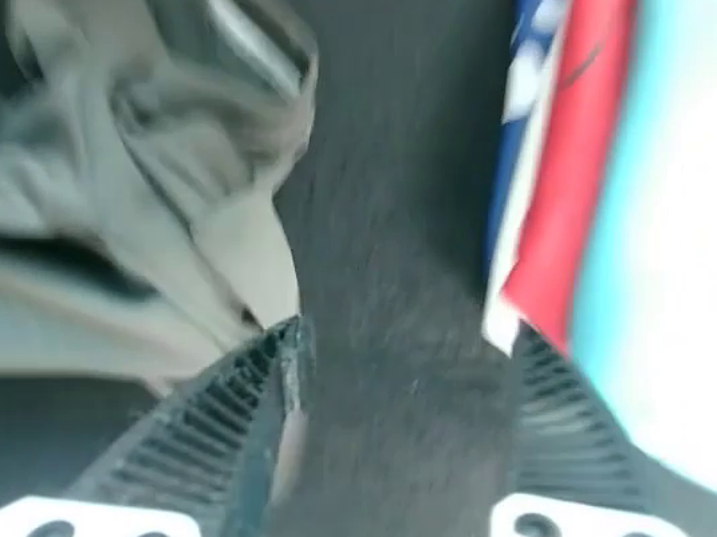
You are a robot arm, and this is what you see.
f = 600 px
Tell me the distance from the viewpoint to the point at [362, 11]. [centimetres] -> 21.9 cm.
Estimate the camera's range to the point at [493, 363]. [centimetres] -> 24.5 cm.
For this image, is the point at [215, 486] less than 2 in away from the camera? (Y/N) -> N.
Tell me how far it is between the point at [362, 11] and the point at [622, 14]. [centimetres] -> 9.4 cm.
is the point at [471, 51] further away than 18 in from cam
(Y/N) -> N.
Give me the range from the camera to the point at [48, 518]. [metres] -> 0.064 m.
